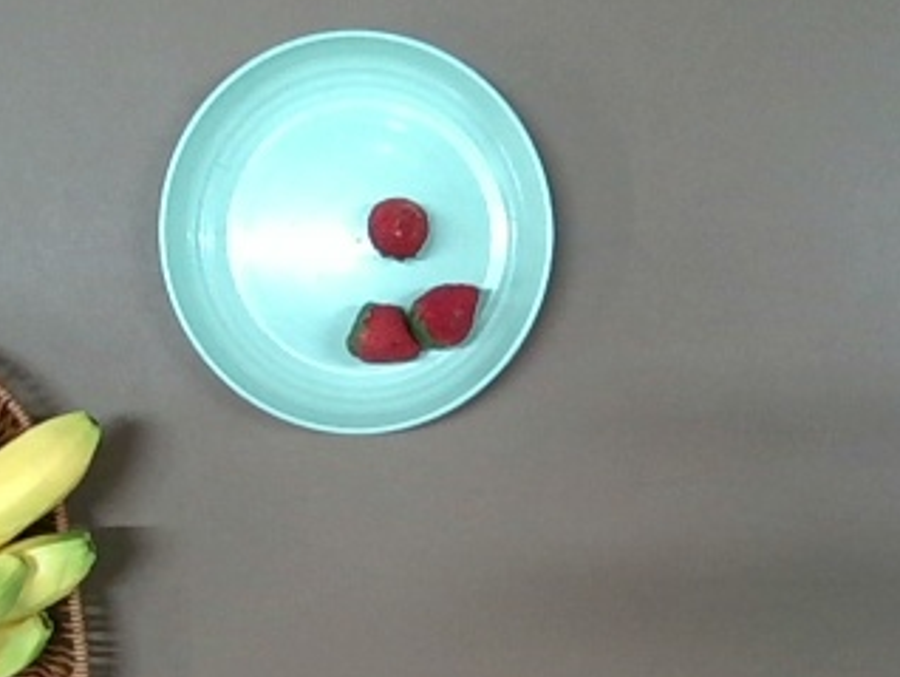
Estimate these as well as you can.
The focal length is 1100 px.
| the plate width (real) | 19.9 cm |
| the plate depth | 56.7 cm |
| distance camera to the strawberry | 54.4 cm |
